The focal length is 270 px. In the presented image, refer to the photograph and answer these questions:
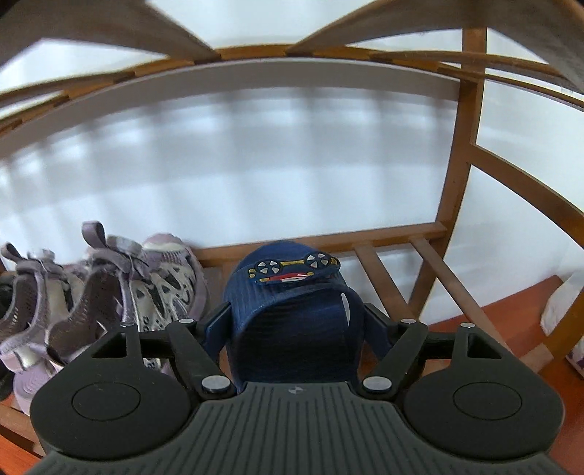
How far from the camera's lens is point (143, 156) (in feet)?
0.745

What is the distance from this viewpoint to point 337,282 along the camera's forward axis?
13.2cm

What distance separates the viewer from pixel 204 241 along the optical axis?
29.2 cm

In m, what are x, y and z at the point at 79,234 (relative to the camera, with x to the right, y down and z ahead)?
(-0.267, -0.007, 0.254)

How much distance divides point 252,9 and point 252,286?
0.226m

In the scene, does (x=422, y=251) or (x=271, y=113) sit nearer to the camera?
(x=271, y=113)

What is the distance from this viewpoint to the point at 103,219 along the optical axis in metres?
0.252

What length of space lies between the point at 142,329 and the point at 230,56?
0.672ft

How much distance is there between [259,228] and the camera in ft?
0.969

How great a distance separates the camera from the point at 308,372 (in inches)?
4.92

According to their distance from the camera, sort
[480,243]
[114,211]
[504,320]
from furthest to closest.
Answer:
1. [504,320]
2. [480,243]
3. [114,211]

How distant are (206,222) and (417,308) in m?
0.340

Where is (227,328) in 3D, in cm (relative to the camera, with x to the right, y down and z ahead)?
(-3.3, 4.1, 12.0)

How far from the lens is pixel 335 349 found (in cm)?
12.7

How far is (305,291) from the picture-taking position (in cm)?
12.2

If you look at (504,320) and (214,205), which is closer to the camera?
(214,205)

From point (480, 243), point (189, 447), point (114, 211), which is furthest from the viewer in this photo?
point (480, 243)

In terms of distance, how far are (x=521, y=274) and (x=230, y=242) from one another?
0.623 metres

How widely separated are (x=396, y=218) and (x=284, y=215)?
0.449 ft

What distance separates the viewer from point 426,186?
0.301 metres

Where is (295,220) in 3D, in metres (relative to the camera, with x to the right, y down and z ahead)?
(-0.004, -0.021, 0.298)

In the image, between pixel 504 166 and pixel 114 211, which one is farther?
pixel 114 211

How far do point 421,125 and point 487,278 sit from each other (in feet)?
1.185
